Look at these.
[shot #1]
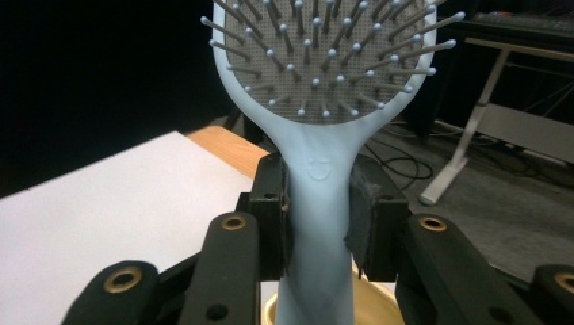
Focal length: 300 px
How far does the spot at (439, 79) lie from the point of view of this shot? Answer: About 61.5 in.
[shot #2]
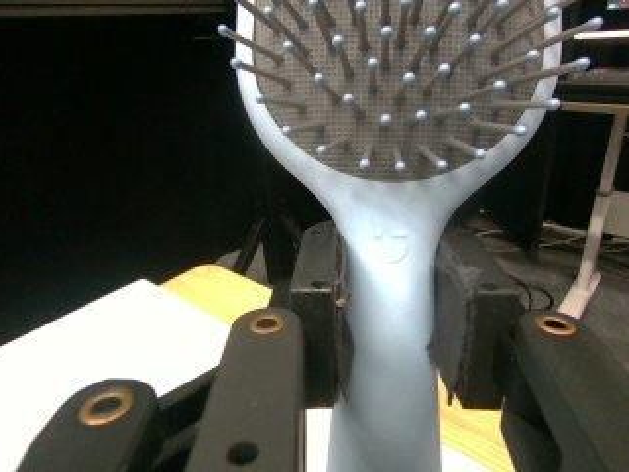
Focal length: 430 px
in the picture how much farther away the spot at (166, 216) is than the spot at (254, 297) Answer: About 30.5 in.
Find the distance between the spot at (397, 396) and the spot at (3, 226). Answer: About 43.4 in.
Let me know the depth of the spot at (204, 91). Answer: About 52.8 in.
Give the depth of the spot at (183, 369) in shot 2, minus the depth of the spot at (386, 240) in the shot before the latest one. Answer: 13.2 in.
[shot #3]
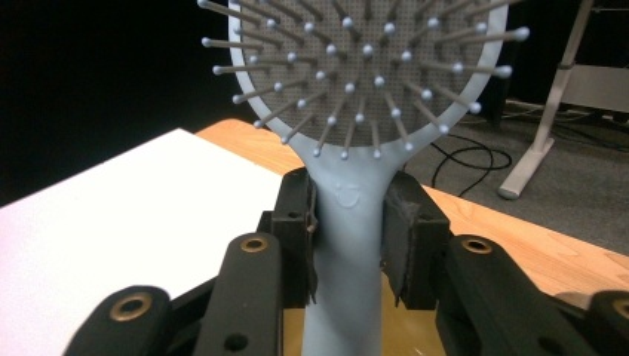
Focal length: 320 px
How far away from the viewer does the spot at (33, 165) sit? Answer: About 28.4 in.
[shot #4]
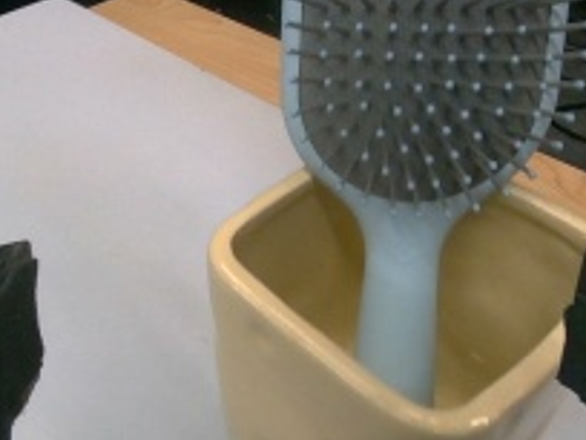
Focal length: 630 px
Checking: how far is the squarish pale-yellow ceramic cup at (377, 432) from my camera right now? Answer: About 5.2 in.
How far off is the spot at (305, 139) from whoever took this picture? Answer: About 6.6 in.
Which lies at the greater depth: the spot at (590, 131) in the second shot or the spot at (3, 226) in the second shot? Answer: The spot at (590, 131) in the second shot.
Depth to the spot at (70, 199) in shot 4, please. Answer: About 13.4 in.
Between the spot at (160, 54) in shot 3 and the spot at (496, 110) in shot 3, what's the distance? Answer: About 58.0 in.
